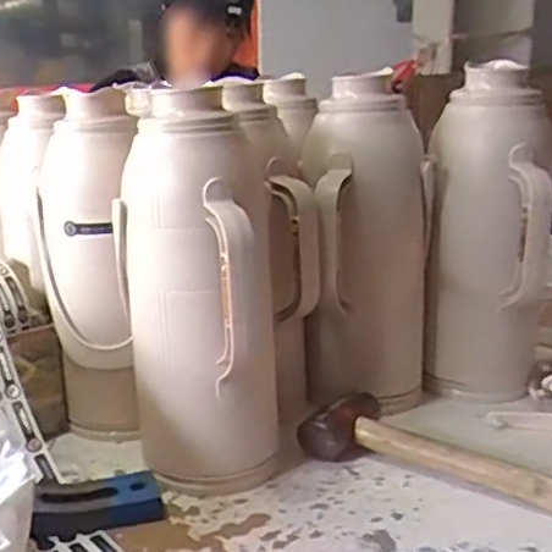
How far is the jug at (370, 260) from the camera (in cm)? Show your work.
Edge pixels: (372, 72), (385, 412)
True size ≈ 35.4 cm
Apparent size = √((385 - 372)² + (412 - 72)²) = 340 px
Focal length ≈ 750 px
Distance from the camera = focal length × true size / apparent size = 750 × 35.4 / 340 = 78.1 cm
